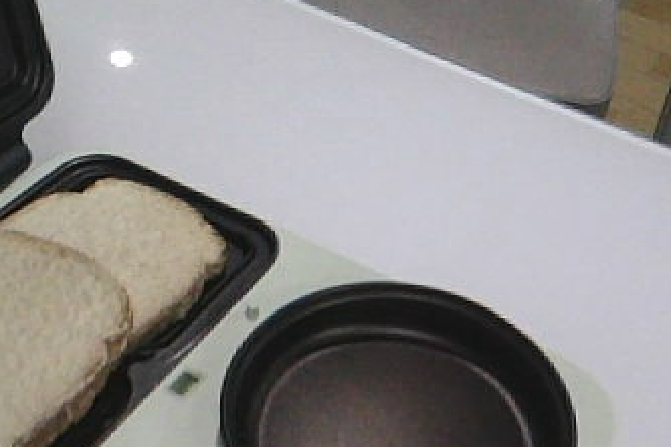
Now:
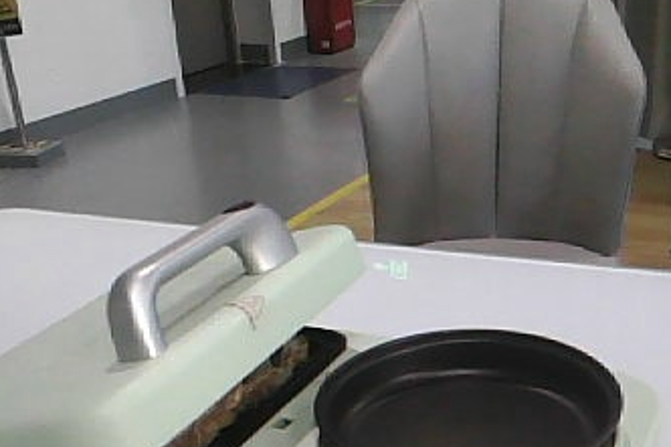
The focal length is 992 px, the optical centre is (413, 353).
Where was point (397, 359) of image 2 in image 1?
[327, 312]
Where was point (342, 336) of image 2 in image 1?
[274, 235]
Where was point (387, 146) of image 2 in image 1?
out of view
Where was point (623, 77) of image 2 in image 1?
out of view
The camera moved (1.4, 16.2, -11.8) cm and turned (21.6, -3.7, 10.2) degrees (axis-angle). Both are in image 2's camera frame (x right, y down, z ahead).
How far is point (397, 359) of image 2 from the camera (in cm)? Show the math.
In image 1: (327, 312)
Lens distortion: small
With the camera's turn undone = (327, 312) rotated by (-21.6, 3.7, -10.2) degrees = (417, 708)
Parallax in y = 708 - 359 = 349 px
Pixels from centre = 708 - 353 = 355 px
Depth = (focal length * move down - pixels from centre * move ahead) / parallax = (992 * 16.2 - 355 * (-11.8)) / 349 = (16070.4 - (-4189)) / 349 = 20259.4 / 349 = 58.0 cm
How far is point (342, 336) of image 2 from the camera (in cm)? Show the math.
In image 1: (274, 235)
Lens distortion: small
With the camera's turn undone = (274, 235) rotated by (-21.6, 3.7, -10.2) degrees = (351, 635)
Parallax in y = 635 - 336 = 299 px
Pixels from centre = 635 - 353 = 282 px
Depth = (focal length * move down - pixels from centre * move ahead) / parallax = (992 * 16.2 - 282 * (-11.8)) / 299 = (16070.4 - (-3327.6)) / 299 = 19398 / 299 = 64.9 cm
